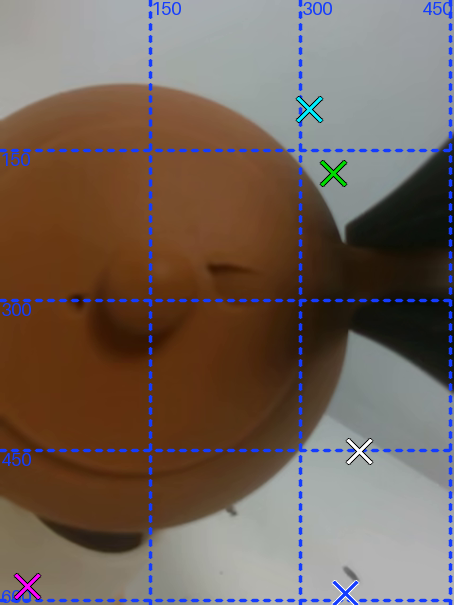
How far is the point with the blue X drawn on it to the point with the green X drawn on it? around 30.7 centimeters
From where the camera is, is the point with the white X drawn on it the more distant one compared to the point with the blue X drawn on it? yes
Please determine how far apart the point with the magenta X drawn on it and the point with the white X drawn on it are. around 36.0 centimeters
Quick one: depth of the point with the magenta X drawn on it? around 13.9 centimeters
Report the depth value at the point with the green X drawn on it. around 46.5 centimeters
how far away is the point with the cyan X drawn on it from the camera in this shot around 44.3 centimeters
